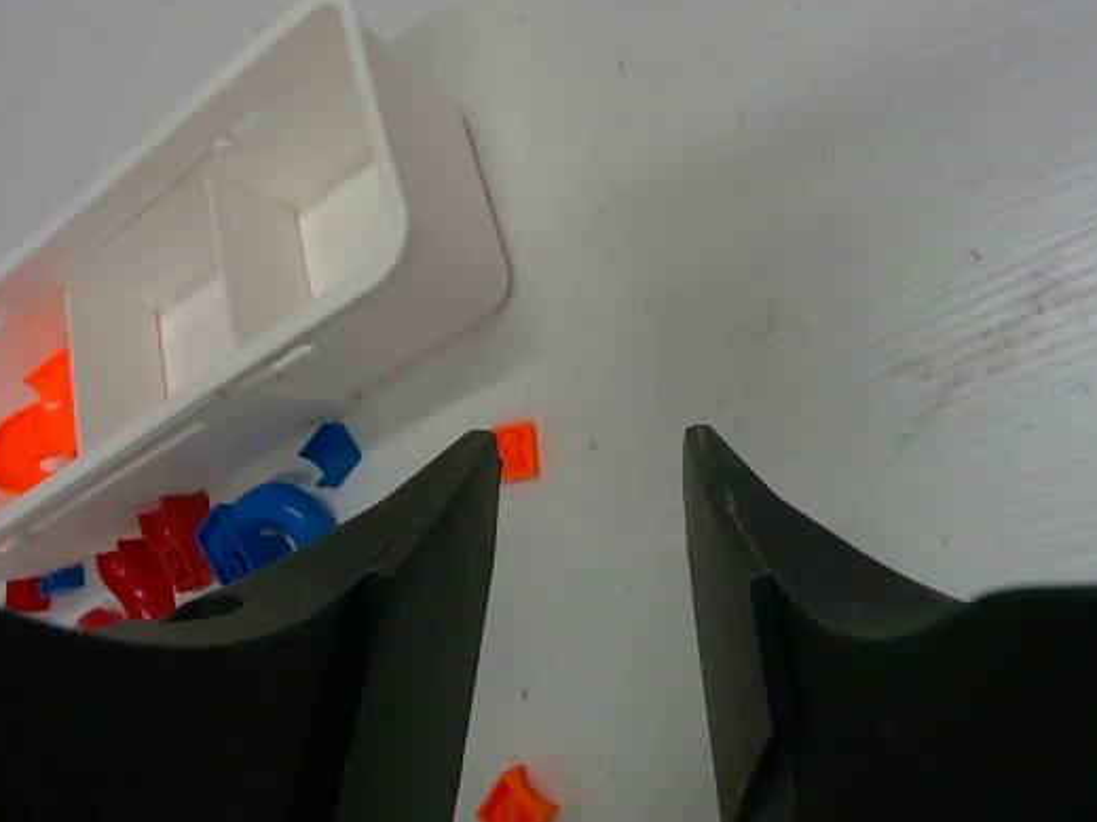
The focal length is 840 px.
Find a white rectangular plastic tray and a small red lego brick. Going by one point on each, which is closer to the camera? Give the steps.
White rectangular plastic tray: pixel (292, 237), depth ~ 30.5 cm
Small red lego brick: pixel (518, 442), depth ~ 25.0 cm
Depths: 25.0 < 30.5
Closer: small red lego brick
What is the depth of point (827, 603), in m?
0.07
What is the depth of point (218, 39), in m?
0.37
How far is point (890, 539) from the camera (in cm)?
19.7
